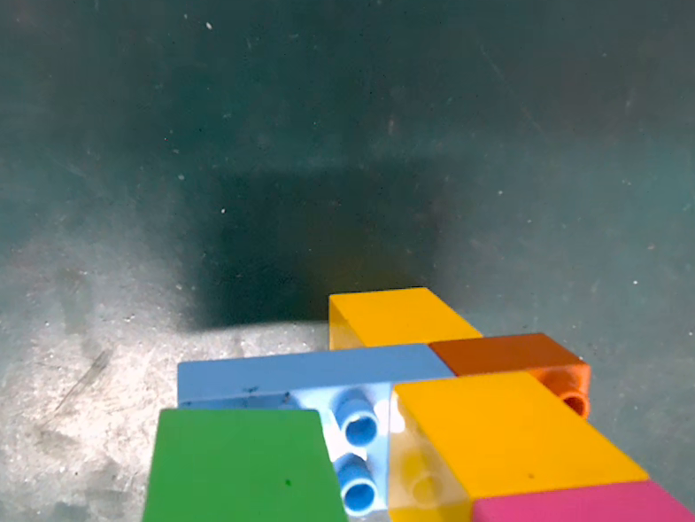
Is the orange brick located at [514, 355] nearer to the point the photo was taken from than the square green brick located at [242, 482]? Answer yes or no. no
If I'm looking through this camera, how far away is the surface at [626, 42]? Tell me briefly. Looks like 18.9 cm.
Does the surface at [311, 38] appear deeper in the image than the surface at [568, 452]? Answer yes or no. yes
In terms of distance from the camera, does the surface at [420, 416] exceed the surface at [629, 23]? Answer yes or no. no
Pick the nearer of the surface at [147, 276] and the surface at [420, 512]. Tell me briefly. the surface at [420, 512]
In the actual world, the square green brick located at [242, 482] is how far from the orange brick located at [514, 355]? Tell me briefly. Around 7.7 cm.
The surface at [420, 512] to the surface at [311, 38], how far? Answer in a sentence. The distance is about 11.5 cm.
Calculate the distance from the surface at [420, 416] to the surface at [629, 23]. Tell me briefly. 13.1 cm
